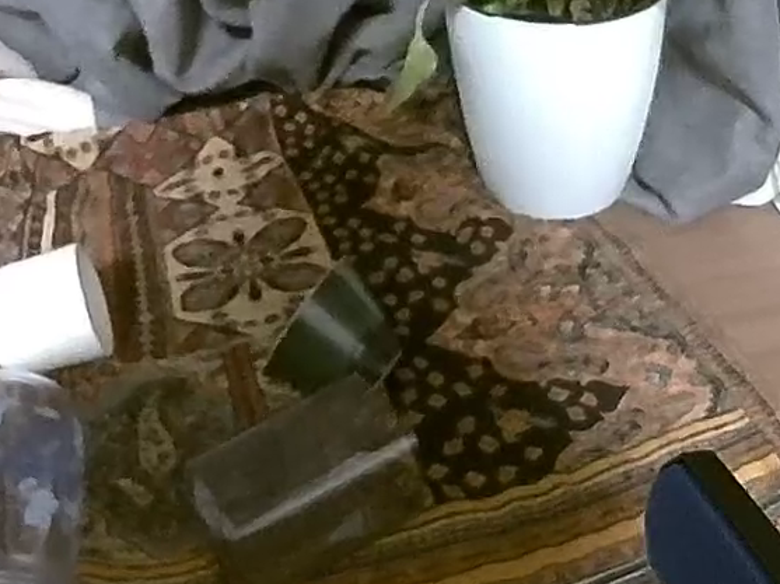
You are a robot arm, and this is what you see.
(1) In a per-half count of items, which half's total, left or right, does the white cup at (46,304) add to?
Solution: left
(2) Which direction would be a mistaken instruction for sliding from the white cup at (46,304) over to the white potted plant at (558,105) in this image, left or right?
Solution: left
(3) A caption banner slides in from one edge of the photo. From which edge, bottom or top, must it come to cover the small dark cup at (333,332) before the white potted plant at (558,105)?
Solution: bottom
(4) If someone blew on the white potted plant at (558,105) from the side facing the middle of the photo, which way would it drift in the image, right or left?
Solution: right
